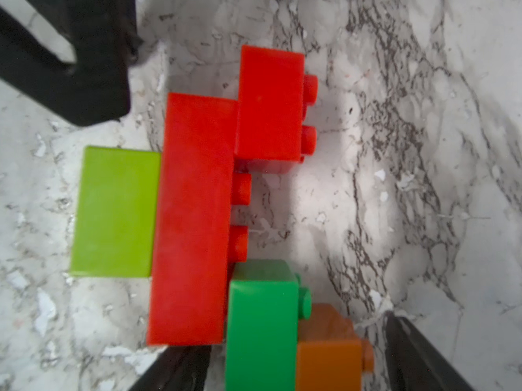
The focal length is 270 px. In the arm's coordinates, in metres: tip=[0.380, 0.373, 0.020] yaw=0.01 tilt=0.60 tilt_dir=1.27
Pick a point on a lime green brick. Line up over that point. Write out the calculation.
Lime green brick: at (112, 251)
Spot straight below the gripper: (293, 335)
Error right in the picture ≈ -0.053 m
Error up in the picture ≈ 0.032 m
Picture right, in the arm's axes = (cos(yaw), sin(yaw)) = (cos(0.01), sin(0.01)) = (1.000, 0.010)
Picture up, in the arm's axes = (-sin(yaw), cos(yaw)) = (-0.010, 1.000)
Move = error right * picture right + error up * picture up = -0.053 * (1.000, 0.010) + 0.032 * (-0.010, 1.000) = (-0.053, 0.031) m
Target = tip + move = (0.380, 0.373) + (-0.053, 0.031) = (0.327, 0.404) m
Distance to move = sqrt((-0.053)^2 + 0.031^2) = 0.061 m
Lined up to begin with (within 0.02 m)? 0.061 >= 0.02, so no
